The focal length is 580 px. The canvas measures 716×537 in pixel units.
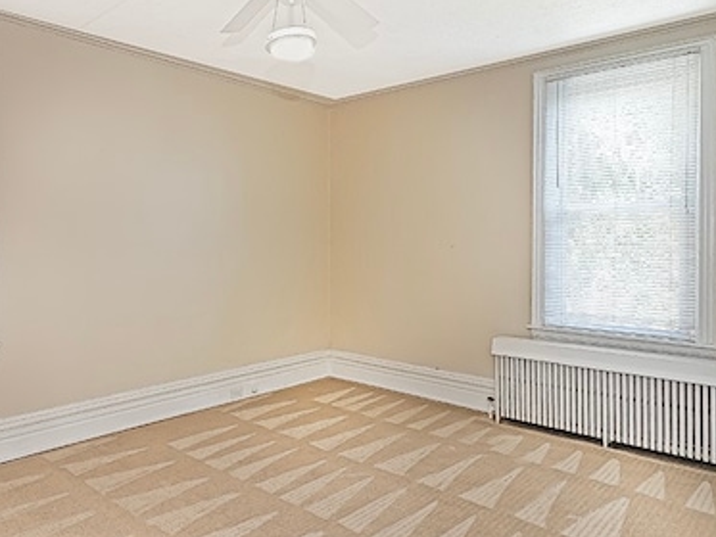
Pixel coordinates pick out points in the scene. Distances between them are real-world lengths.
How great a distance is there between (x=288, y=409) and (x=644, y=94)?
324 cm

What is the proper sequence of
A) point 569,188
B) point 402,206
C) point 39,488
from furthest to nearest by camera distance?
point 402,206, point 569,188, point 39,488

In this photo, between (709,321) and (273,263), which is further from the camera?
(273,263)

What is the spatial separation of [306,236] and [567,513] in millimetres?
3143

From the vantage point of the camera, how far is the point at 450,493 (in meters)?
3.14

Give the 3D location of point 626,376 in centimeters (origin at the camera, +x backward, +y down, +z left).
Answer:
(-397, 68, -165)

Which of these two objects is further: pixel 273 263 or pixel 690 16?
pixel 273 263

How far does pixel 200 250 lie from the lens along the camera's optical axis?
438 centimetres

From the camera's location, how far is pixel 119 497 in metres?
2.83

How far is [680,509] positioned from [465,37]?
9.63 ft

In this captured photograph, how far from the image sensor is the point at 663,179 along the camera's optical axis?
3.98 metres

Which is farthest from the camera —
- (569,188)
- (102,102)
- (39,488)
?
(569,188)

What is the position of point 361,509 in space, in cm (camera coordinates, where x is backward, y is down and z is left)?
(-290, 118, 0)

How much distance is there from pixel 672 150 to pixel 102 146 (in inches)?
142

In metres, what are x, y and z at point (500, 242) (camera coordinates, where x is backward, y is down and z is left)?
(-4.61, -0.20, -1.03)

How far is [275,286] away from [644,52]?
10.2ft

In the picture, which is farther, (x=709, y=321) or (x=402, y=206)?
(x=402, y=206)

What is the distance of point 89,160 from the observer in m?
3.57

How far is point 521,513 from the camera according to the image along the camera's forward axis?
2980 millimetres

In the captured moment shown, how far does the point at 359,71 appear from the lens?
15.1 feet

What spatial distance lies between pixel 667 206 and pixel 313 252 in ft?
9.05

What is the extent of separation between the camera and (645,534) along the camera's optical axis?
286 cm

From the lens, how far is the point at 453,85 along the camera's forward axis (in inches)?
188
